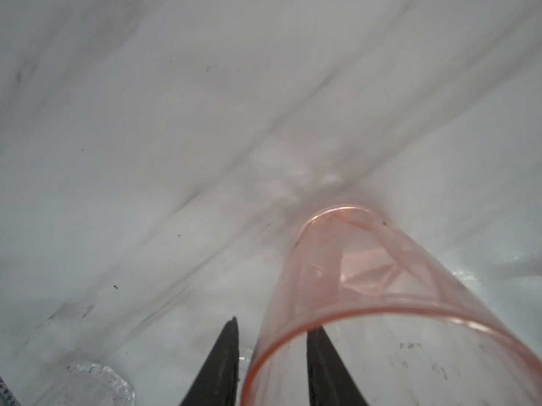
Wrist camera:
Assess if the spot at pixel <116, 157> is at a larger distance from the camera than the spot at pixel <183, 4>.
Yes.
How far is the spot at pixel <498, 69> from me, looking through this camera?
In this image, the depth of the spot at pixel <498, 69> is roughly 3.8 in.
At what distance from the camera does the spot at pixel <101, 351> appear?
Seen from the camera, the spot at pixel <101, 351> lies at a depth of 7.5 in.
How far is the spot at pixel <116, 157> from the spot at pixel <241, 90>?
The distance separating the spot at pixel <116, 157> and the spot at pixel <241, 90> is roughly 3.1 in.
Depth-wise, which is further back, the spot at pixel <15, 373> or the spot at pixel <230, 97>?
Of the spot at pixel <15, 373> and the spot at pixel <230, 97>, the more remote from the camera is the spot at pixel <15, 373>.
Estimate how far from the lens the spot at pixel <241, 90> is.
The camera sees the spot at pixel <241, 90> at a depth of 4.5 in.
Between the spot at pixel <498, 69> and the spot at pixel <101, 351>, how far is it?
From the spot at pixel <101, 351> to the spot at pixel <498, 69> it is 11.1 in.
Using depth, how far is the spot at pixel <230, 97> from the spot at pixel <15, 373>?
A straight line from the spot at pixel <230, 97> to the spot at pixel <15, 373> would be 11.2 in long.
